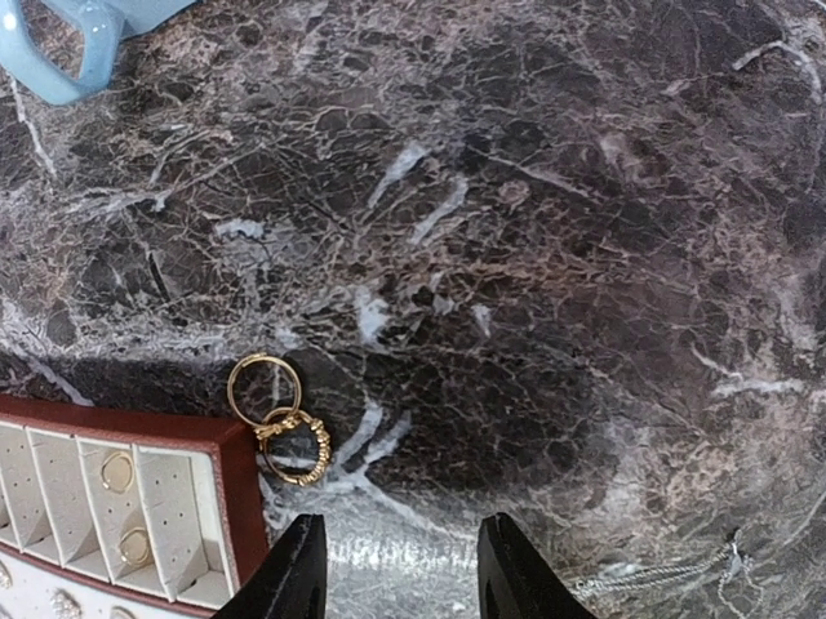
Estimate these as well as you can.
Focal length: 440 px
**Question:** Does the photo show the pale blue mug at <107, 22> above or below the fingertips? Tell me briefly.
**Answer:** The pale blue mug at <107, 22> appears above the fingertips in the photo.

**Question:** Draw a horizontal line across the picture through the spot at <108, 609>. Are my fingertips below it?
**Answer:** No.

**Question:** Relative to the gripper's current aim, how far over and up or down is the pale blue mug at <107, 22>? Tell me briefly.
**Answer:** Jog 0.099 meters to the left and 0.130 meters up.

